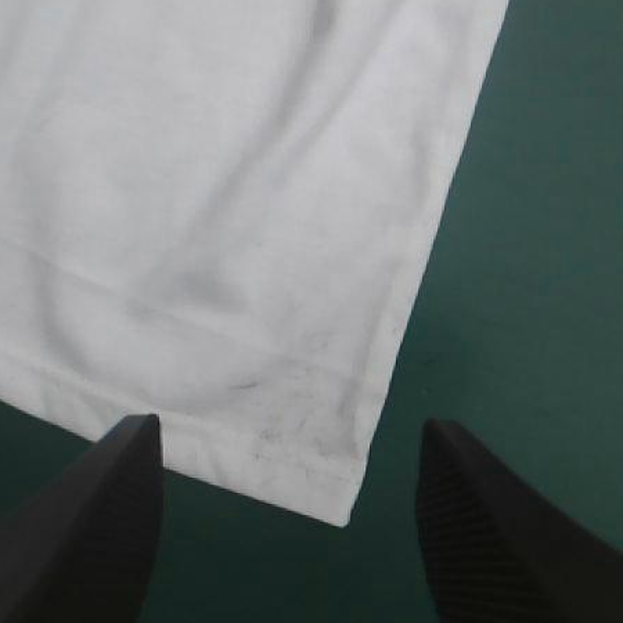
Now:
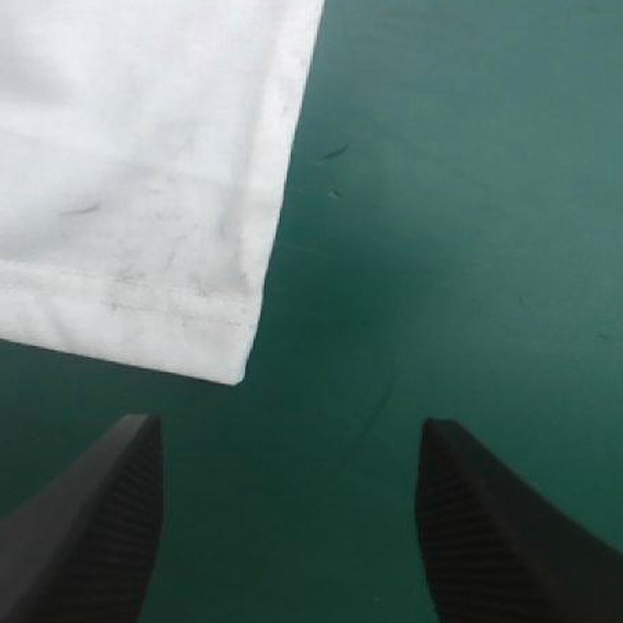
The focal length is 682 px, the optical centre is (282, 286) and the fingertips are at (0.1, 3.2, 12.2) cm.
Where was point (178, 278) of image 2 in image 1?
[305, 440]
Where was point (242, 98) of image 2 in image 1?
[365, 321]
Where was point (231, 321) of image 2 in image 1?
[343, 477]
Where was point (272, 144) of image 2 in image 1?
[382, 353]
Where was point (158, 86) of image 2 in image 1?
[308, 308]
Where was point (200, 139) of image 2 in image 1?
[331, 344]
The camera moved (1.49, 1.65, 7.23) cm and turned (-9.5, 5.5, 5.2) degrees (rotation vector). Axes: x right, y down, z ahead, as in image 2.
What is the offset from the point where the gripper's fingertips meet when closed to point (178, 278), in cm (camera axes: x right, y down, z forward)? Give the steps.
In image 1: (305, 440)
Lens distortion: small
With the camera's turn undone = (305, 440) rotated by (9.5, -5.5, -5.2) degrees = (248, 325)
Shift in x = 248 - 178 = 70 px
Pixels from centre = 248 - 282 = -34 px
Depth = (focal length * move right - pixels from centre * move ahead) / shift = (682 * 1.49 - (-34) * 7.23) / 70 = (1016.18 - (-245.82)) / 70 = 1262 / 70 = 18.0 cm
Right of the camera = (x - centre x) * depth / focal length = (178 - 282) * 18.0 / 682 = -2.7 cm
Down from the camera = (y - centre y) * depth / focal length = (278 - 286) * 18.0 / 682 = -0.2 cm
Offset = (right, down, depth) - fingertips = (-2.7, -0.2, 18.0) - (0.1, 3.2, 12.2) = (-2.8, -3.4, 5.8) cm
Would the fingertips close on that exact spot? no
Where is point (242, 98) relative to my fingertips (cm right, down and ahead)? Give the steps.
In image 1: (365, 321)
Lens distortion: small
With the camera's turn undone = (365, 321) rotated by (9.5, -5.5, -5.2) degrees = (297, 203)
Shift in y = 203 - 98 = 105 px
Pixels from centre = 203 - 286 = -83 px
Depth = (focal length * move down - pixels from centre * move ahead) / shift = (682 * 1.65 - (-83) * 7.23) / 105 = (1125.3 - (-600.09)) / 105 = 1725.39 / 105 = 16.4 cm
Right of the camera = (x - centre x) * depth / focal length = (242 - 282) * 16.4 / 682 = -1.0 cm
Down from the camera = (y - centre y) * depth / focal length = (98 - 286) * 16.4 / 682 = -4.5 cm
Offset = (right, down, depth) - fingertips = (-1.0, -4.5, 16.4) - (0.1, 3.2, 12.2) = (-1.1, -7.7, 4.2) cm
Would the fingertips close on that exact spot? no
